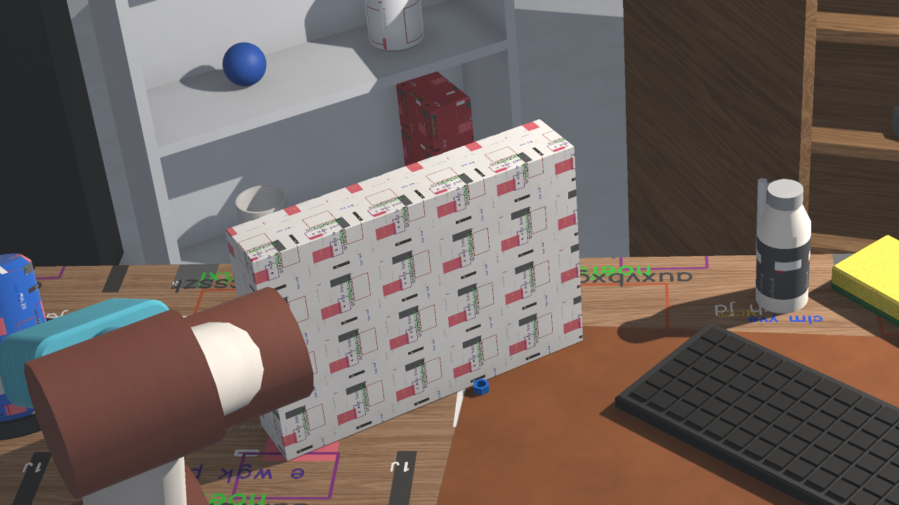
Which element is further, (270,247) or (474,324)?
(474,324)

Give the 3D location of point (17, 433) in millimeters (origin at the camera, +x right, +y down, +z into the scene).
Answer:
(-336, 141, 1353)

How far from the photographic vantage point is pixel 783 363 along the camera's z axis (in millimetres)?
1447

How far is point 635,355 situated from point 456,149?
24.6 centimetres

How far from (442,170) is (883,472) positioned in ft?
1.36

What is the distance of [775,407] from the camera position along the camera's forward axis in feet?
4.61

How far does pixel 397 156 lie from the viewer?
251.3 cm

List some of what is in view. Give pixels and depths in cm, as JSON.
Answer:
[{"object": "bottle", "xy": [783, 250], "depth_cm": 149.3}]

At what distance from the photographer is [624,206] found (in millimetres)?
2903

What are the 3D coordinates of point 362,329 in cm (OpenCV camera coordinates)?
(-7.0, 6.2, 139.2)

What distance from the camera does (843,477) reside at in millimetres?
1329

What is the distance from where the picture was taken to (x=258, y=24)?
230.4 cm

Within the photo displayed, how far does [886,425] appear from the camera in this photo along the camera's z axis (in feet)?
4.51

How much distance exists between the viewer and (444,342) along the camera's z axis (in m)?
1.44

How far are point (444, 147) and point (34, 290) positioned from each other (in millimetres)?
1088

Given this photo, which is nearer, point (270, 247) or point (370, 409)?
point (270, 247)

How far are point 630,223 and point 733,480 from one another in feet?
3.81

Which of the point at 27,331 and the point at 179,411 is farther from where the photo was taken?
the point at 27,331
